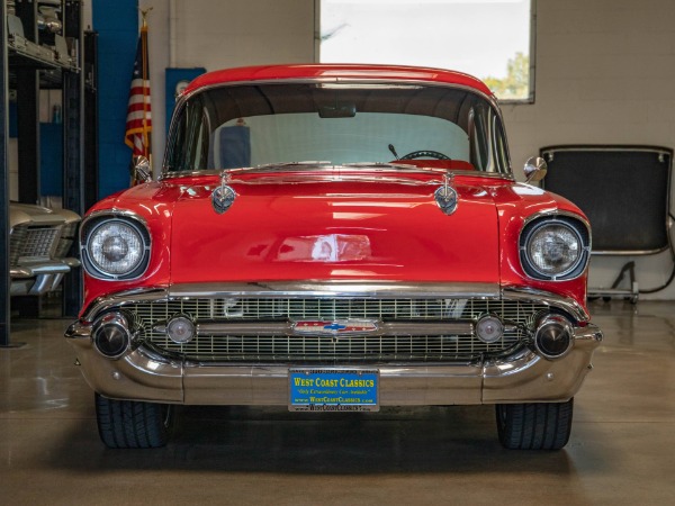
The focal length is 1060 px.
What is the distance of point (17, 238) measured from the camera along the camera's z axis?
781cm

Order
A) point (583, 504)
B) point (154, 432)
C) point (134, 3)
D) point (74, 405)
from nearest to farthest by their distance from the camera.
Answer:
point (583, 504)
point (154, 432)
point (74, 405)
point (134, 3)

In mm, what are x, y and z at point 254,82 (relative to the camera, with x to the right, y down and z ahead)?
(-355, -731, 4535)

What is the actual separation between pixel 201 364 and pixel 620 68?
29.5ft

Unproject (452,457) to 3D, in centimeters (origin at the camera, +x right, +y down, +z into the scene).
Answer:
(43, 76, 395)

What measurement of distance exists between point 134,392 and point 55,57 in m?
5.61

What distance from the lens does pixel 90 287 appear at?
361 cm

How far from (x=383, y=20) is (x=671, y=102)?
323 cm

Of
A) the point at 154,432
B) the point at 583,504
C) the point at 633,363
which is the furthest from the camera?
the point at 633,363

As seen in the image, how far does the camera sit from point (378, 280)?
343 centimetres

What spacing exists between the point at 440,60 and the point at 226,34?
7.74 ft

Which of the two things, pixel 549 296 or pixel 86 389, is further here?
pixel 86 389

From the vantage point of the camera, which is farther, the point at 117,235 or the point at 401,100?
the point at 401,100

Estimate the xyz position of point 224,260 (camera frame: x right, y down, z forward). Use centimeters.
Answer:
(-37, 2, 350)

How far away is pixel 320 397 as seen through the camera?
3.44m

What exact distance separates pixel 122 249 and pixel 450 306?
1121 mm

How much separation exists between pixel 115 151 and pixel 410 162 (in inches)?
309

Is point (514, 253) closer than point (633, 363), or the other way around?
point (514, 253)

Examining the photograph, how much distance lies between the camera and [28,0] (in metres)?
8.20

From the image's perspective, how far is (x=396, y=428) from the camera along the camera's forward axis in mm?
4430

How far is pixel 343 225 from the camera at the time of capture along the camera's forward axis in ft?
11.6

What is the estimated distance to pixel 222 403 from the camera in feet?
11.4

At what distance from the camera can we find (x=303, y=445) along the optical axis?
411 centimetres
